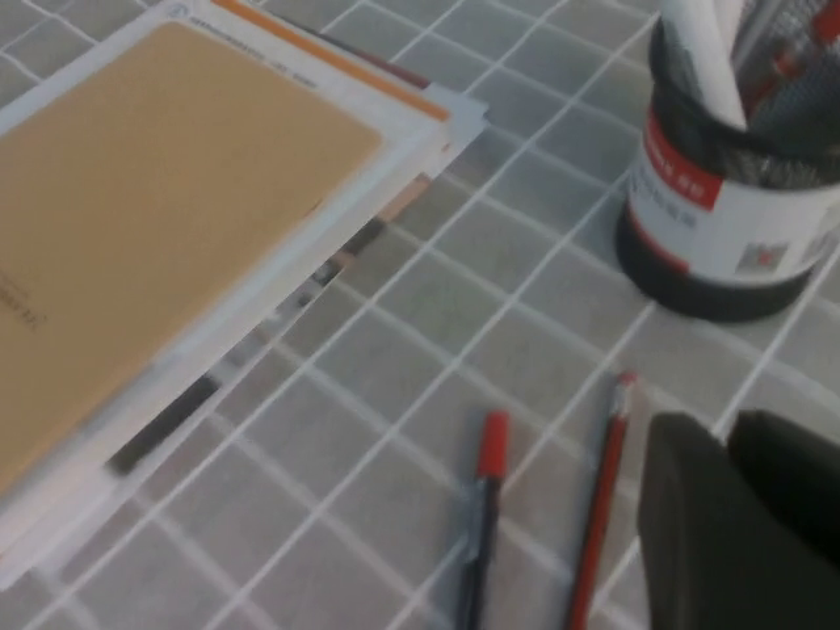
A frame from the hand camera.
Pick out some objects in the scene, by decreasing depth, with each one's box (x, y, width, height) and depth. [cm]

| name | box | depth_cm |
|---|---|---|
| brown notebook | [0, 25, 381, 466] | 36.0 |
| black pen with red cap | [455, 411, 54, 219] | 29.4 |
| red pencil | [566, 373, 71, 257] | 28.4 |

